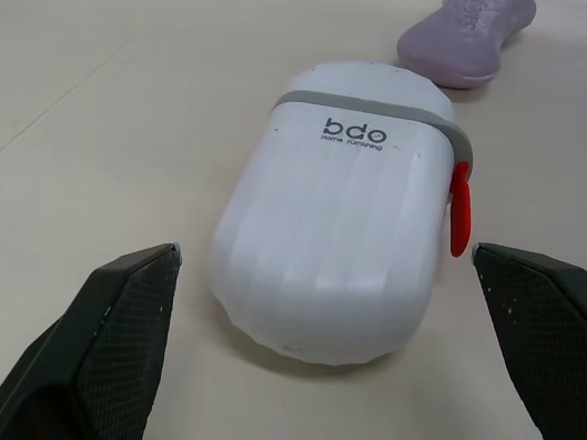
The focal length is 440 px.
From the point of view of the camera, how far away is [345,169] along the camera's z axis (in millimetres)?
126

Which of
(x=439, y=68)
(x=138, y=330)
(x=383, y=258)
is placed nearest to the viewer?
(x=138, y=330)

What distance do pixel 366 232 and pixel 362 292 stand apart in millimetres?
17

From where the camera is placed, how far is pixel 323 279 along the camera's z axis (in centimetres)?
10.5

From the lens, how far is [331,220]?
0.377 feet

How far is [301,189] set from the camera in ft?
0.402

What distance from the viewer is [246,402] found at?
0.115 m

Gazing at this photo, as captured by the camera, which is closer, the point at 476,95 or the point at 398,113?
the point at 398,113

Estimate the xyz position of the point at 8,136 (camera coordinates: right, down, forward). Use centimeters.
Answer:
(-13.6, -4.0, 20.6)

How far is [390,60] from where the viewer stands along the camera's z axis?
0.251 m

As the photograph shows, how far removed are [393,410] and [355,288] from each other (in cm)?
3.8

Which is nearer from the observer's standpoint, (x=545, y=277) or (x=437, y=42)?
(x=545, y=277)

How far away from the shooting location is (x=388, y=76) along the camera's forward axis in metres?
0.160

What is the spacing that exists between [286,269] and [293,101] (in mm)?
69

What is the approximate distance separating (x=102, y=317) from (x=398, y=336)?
7.1 cm

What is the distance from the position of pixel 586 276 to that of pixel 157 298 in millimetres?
78

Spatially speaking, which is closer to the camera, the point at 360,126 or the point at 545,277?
the point at 545,277

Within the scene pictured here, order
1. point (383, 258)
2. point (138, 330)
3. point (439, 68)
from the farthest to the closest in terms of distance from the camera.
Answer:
point (439, 68) > point (383, 258) > point (138, 330)

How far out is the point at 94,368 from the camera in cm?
6.0

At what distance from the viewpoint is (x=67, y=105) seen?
0.223 metres

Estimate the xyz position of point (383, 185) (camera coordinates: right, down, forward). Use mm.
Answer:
(25, -10, 122)

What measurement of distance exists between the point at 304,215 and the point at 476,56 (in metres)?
0.156

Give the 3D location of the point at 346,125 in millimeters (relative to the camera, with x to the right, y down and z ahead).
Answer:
(17, -30, 138)
